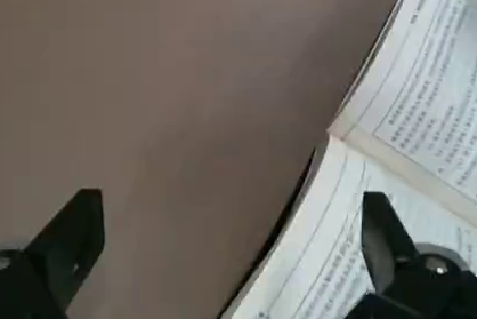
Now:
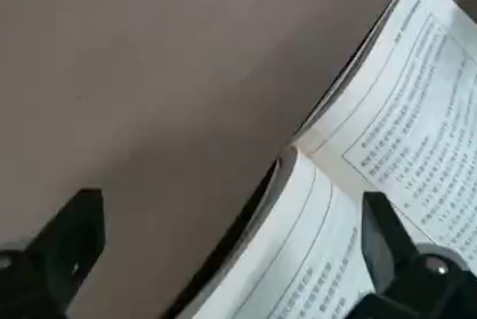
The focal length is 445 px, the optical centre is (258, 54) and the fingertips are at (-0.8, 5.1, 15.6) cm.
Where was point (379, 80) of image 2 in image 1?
[398, 62]
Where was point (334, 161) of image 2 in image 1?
[366, 140]
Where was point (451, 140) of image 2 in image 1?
out of view
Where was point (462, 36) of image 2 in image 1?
out of view
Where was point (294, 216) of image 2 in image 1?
[326, 202]
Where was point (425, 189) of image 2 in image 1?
[456, 153]
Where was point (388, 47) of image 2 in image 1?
[404, 29]
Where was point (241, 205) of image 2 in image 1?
[288, 192]
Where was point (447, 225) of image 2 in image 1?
out of view
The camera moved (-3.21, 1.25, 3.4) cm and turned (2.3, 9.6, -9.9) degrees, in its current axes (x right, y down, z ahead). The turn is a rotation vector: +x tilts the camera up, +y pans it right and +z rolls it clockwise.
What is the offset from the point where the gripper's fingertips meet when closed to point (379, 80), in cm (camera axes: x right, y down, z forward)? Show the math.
In image 1: (398, 62)
Lens distortion: small
Without the rotation = (398, 62) rotated by (-2.3, -9.6, 9.9) degrees = (315, 96)
Parallax in x = 315 − 379 = -64 px
Pixels from centre = 315 − 258 = 57 px
Depth = (focal length × move right − pixels from centre × move ahead) / parallax = (445 × (-3.21) − 57 × 3.4) / (-64) = (-1428.45 − 193.8) / (-64) = -1622.25 / (-64) = 25.3 cm
Right of the camera = (x − centre x) × depth / focal length = (379 − 258) × 25.3 / 445 = 6.9 cm
Down from the camera = (y − centre y) × depth / focal length = (80 − 54) × 25.3 / 445 = 1.5 cm
From the fingertips = (right, down, depth) − fingertips = (6.9, 1.5, 25.3) − (-0.8, 5.1, 15.6) = (7.7, -3.6, 9.7) cm
Would the fingertips close on that exact spot? no
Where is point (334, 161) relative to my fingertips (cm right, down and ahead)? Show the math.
In image 1: (366, 140)
Lens distortion: small
Without the rotation = (366, 140) rotated by (-2.3, -9.6, 9.9) degrees = (273, 167)
Parallax in x = 273 − 334 = -61 px
Pixels from centre = 273 − 258 = 15 px
Depth = (focal length × move right − pixels from centre × move ahead) / parallax = (445 × (-3.21) − 15 × 3.4) / (-61) = (-1428.45 − 51) / (-61) = -1479.45 / (-61) = 24.3 cm
Right of the camera = (x − centre x) × depth / focal length = (334 − 258) × 24.3 / 445 = 4.2 cm
Down from the camera = (y − centre y) × depth / focal length = (161 − 54) × 24.3 / 445 = 5.8 cm
From the fingertips = (right, down, depth) − fingertips = (4.2, 5.8, 24.3) − (-0.8, 5.1, 15.6) = (5.0, 0.7, 8.7) cm
Would the fingertips close on that exact spot? no
